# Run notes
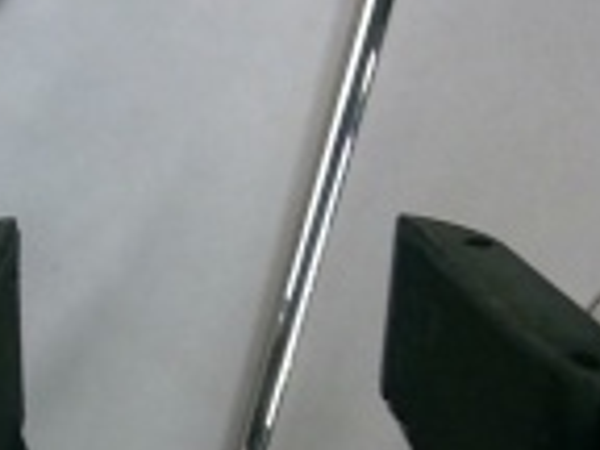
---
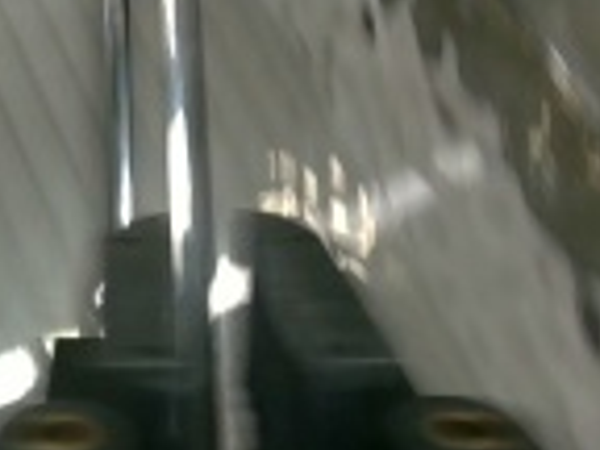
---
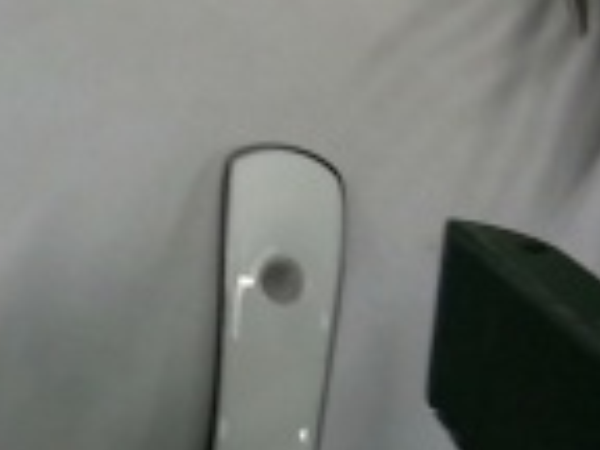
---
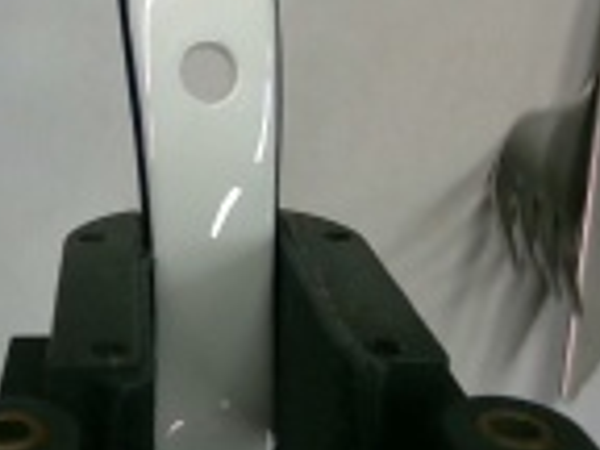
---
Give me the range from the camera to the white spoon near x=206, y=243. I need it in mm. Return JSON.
{"estimate_mm": 87}
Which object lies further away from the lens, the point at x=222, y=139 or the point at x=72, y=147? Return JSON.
{"estimate": "point at x=72, y=147"}
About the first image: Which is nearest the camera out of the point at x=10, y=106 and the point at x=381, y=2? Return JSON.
{"estimate": "point at x=10, y=106"}
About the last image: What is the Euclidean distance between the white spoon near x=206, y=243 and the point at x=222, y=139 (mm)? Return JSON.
{"estimate_mm": 10}
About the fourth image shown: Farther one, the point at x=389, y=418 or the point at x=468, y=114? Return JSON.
{"estimate": "point at x=468, y=114"}
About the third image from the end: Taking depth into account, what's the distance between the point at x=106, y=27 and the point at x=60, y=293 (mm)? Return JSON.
{"estimate_mm": 74}
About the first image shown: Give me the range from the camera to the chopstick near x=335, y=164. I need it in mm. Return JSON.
{"estimate_mm": 169}
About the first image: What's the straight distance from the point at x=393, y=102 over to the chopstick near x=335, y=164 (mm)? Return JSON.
{"estimate_mm": 17}
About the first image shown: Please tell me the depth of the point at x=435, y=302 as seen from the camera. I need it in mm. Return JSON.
{"estimate_mm": 95}
